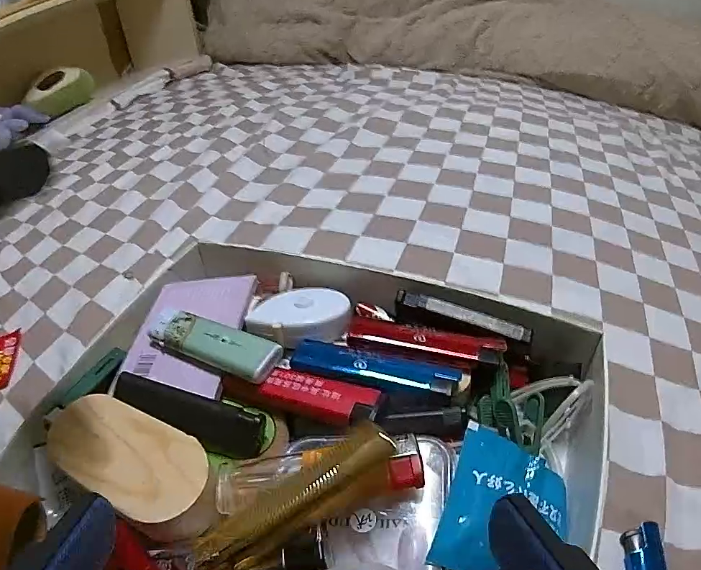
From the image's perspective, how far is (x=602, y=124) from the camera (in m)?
0.53

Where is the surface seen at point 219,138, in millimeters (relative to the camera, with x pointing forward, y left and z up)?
(517, 156, 188)

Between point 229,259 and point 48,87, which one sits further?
point 48,87

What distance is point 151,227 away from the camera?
0.37 metres

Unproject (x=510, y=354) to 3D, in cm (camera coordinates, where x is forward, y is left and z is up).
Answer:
(20.1, -7.7, -3.1)

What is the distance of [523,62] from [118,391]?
77.1 cm

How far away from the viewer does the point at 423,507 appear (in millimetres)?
133

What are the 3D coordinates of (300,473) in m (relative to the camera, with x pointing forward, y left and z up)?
(0.132, 0.016, -0.060)

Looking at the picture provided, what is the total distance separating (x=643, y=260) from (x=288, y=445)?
0.31m

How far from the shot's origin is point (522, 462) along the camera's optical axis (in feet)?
0.49

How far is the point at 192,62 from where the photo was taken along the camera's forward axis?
80.4 cm

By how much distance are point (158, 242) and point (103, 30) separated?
0.87 metres

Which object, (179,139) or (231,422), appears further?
(179,139)

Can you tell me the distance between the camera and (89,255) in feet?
1.13

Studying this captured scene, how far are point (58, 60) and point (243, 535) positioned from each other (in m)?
1.04

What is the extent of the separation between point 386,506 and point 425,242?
0.726 ft

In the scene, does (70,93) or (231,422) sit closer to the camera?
(231,422)

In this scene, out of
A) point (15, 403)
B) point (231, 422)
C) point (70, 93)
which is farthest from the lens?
point (70, 93)

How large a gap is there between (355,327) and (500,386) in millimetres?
72

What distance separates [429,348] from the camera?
0.19 metres

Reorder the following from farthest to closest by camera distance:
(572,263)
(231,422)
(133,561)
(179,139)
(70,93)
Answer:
(70,93) → (179,139) → (572,263) → (231,422) → (133,561)

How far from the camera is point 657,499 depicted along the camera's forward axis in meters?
0.16

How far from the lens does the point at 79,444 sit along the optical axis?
0.467 feet
